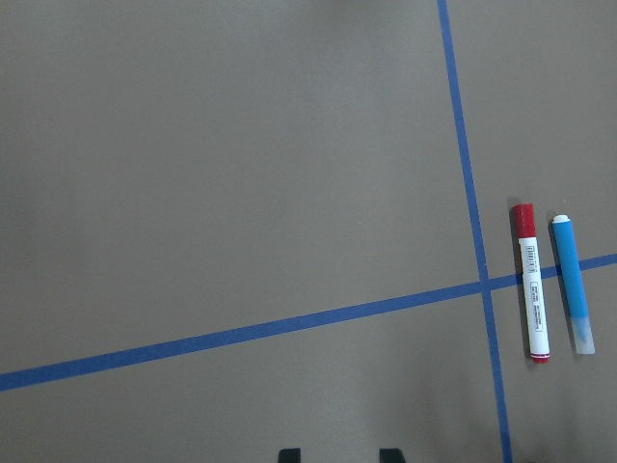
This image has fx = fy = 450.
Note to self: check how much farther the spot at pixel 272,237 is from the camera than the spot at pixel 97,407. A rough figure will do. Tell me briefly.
The gap is 48 millimeters.

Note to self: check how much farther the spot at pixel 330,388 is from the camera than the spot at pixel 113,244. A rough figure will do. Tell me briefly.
The gap is 47 millimeters.

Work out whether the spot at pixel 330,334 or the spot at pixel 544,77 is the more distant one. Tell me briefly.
The spot at pixel 544,77.

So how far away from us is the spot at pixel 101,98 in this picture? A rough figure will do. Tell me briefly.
I'd say 293 millimeters.

